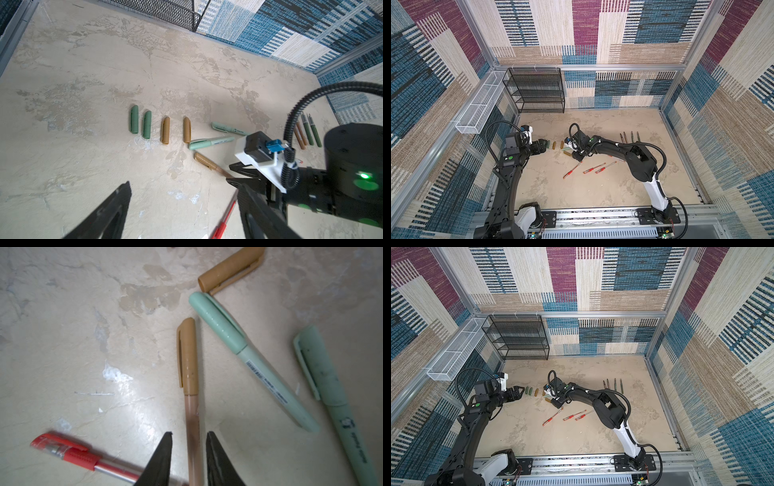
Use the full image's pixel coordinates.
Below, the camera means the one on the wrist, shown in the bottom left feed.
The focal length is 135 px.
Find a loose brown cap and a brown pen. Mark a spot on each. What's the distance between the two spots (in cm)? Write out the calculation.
Loose brown cap: at (230, 269), depth ≈ 10.8 cm
Brown pen: at (191, 412), depth ≈ 10.8 cm
Difference in the image plane ≈ 11.2 cm
Depth difference = 10.8 - 10.8 = 0.0 cm
Distance = √(difference in the image plane² + depth difference²) = √(11.2² + 0.0²) = 11.2 cm
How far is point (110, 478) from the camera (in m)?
0.124
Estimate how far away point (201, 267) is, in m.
0.120
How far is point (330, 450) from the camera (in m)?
0.107
